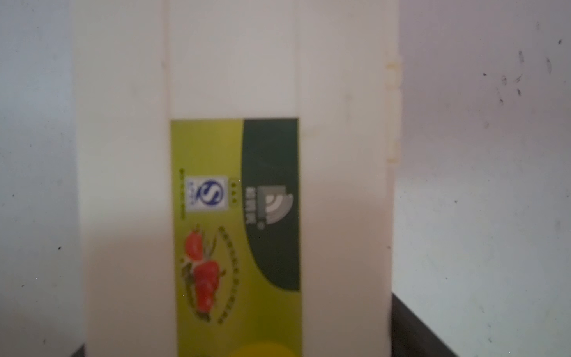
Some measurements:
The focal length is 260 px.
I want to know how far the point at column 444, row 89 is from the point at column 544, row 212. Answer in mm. 120 mm
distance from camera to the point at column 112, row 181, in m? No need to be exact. 0.06 m
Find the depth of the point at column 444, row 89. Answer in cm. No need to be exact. 21 cm
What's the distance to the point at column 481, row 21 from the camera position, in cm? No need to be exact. 22 cm
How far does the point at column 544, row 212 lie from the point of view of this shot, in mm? 225 mm
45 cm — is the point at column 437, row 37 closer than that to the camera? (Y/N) Y
